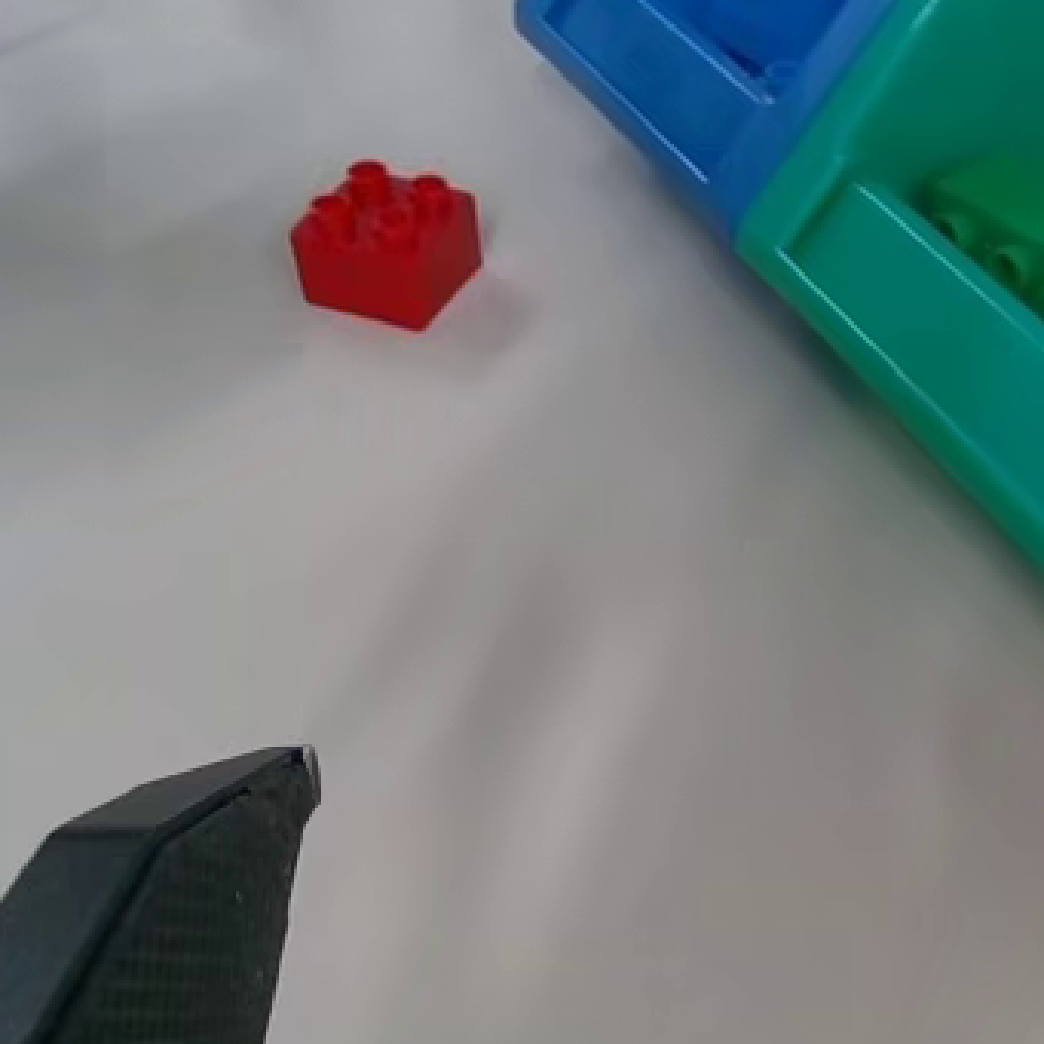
Q: What width must the gripper clear to close on the red block at pixel (390, 240)?
a) 41 mm
b) 22 mm
A: a
Q: What's the camera depth reading for the red block at pixel (390, 240)?
a) 128 mm
b) 31 mm
c) 63 mm
d) 259 mm
A: d
